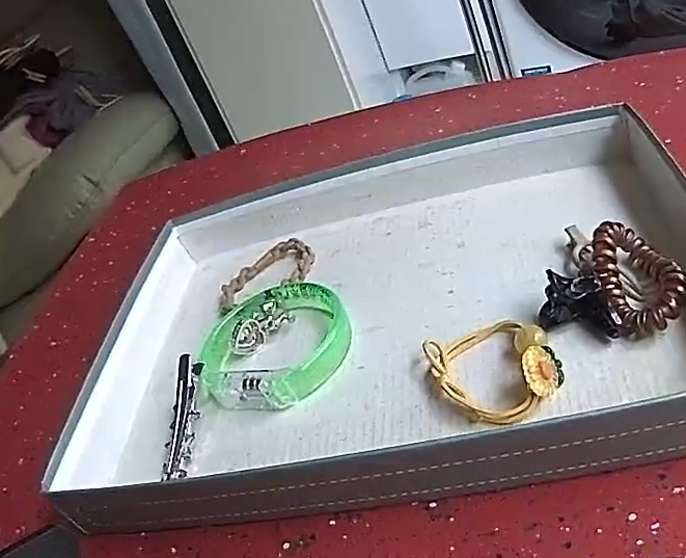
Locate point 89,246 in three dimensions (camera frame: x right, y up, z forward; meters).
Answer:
(-0.221, 0.034, 0.531)

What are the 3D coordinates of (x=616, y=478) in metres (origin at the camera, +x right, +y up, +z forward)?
(0.094, -0.065, 0.196)

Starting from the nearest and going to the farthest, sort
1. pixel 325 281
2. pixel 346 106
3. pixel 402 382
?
pixel 402 382
pixel 325 281
pixel 346 106

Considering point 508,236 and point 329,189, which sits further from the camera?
point 329,189

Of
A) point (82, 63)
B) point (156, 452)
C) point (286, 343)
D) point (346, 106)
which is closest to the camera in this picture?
point (156, 452)

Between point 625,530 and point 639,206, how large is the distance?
181 millimetres

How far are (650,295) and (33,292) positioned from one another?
1059 millimetres

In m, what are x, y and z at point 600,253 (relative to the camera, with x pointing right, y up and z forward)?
(0.106, 0.013, 0.250)

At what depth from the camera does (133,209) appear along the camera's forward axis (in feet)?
1.830

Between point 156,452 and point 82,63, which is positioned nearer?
point 156,452

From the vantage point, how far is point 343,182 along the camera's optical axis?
375mm

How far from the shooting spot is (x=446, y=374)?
243 millimetres

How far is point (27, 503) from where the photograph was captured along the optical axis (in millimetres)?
298

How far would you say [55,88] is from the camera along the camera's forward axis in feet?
3.881

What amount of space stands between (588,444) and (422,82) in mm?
1302

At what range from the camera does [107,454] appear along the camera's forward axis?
11.26 inches

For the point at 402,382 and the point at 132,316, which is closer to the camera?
the point at 402,382

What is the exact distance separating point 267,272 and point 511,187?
14.7 centimetres

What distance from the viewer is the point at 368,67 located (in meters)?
1.293

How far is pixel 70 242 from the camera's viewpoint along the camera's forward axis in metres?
0.983

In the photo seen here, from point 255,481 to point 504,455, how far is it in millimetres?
85

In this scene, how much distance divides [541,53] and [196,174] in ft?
3.122

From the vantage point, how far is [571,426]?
0.181 m
